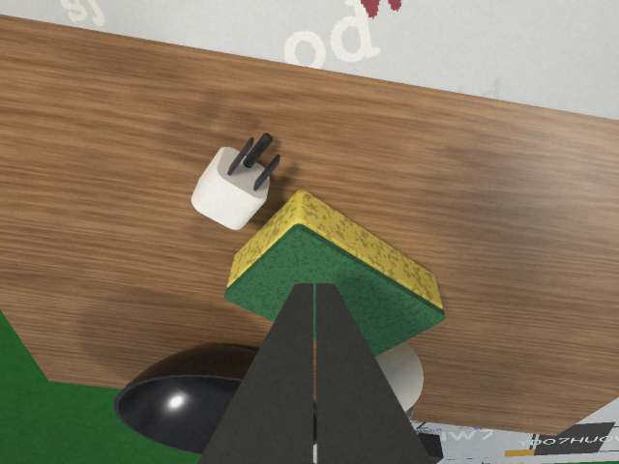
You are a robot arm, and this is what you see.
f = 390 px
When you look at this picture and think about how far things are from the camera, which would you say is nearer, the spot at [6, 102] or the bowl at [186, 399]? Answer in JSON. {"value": "spot at [6, 102]"}
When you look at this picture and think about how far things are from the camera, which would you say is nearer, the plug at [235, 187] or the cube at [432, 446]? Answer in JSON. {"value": "plug"}
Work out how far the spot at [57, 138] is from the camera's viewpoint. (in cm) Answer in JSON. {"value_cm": 17.7}
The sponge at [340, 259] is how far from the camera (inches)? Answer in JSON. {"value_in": 7.0}
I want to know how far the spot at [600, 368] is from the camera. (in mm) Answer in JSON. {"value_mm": 295}
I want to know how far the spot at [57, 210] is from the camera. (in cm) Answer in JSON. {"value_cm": 20.8}
